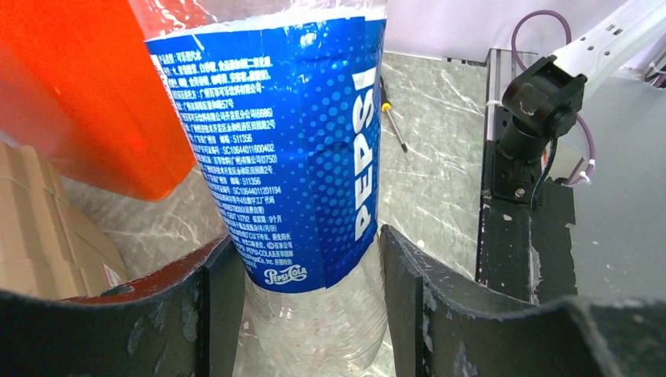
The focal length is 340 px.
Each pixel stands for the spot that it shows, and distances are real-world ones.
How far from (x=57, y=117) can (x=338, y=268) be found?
1.380 feet

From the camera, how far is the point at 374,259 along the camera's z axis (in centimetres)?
12.6

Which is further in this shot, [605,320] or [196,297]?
[196,297]

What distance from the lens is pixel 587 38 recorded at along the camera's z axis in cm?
40.6

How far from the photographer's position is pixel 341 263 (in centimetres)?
10.8

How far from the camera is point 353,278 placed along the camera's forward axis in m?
0.116

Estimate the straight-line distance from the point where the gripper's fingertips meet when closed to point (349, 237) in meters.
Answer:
0.045

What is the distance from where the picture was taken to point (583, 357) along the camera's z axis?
3.4 cm

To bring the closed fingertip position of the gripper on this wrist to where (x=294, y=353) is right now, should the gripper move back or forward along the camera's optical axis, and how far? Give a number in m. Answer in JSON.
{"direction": "back", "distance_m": 0.020}

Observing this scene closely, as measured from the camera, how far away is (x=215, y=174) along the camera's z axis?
95 millimetres

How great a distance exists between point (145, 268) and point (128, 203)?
12.2cm

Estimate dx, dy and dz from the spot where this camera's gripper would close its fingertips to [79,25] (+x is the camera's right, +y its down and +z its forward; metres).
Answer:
(-0.228, -0.171, 0.162)

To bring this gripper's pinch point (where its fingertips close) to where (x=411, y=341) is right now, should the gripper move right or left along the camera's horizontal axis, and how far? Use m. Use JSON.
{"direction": "right", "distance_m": 0.027}

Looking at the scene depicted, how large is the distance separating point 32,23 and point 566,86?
1.785ft

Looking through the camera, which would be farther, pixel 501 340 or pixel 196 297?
pixel 196 297

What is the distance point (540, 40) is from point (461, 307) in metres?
0.785

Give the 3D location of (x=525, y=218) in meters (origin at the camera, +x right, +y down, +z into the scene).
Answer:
(0.269, 0.039, 0.467)

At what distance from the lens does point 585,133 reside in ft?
1.821

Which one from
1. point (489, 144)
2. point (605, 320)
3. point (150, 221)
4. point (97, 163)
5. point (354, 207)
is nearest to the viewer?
point (605, 320)

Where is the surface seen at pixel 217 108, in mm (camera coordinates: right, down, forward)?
(-28, -20, 83)

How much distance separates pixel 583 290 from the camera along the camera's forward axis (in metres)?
0.407

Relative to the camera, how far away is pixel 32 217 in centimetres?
26.7

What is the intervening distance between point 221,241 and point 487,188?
0.464 metres

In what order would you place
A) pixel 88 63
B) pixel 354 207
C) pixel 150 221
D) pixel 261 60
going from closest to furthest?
pixel 261 60
pixel 354 207
pixel 88 63
pixel 150 221

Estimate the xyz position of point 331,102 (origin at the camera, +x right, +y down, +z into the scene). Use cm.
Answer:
(0.0, -2.2, 8.3)

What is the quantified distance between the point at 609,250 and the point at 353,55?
1.689ft

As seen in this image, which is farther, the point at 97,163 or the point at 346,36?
the point at 97,163
